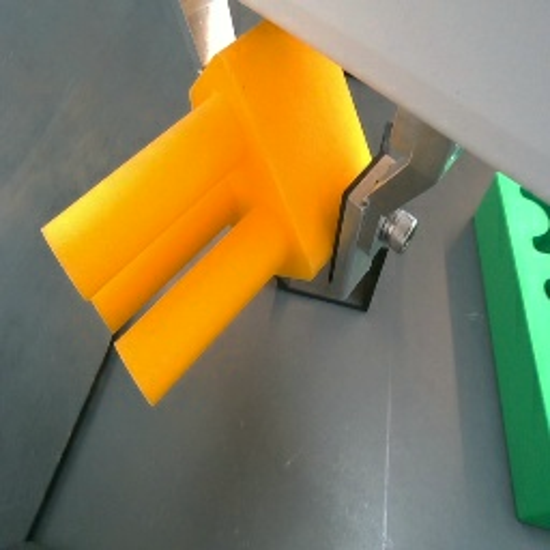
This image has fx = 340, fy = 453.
- Now find how far the surface at (261, 471) is from the surface at (469, 336). Answer in mm. Digits only.
= 210
- For my depth test, please say which of the surface at (271, 179) and the surface at (469, 336) is the farther object.
= surface at (469, 336)
- How much distance separates the camera from the surface at (484, 142) in mm? Digits only.
= 61
- i need the depth for the surface at (261, 471)
Answer in mm. Digits only.
= 262
- what's the real distance the surface at (484, 142) to the surface at (243, 97)
Answer in mm. Digits only.
= 75
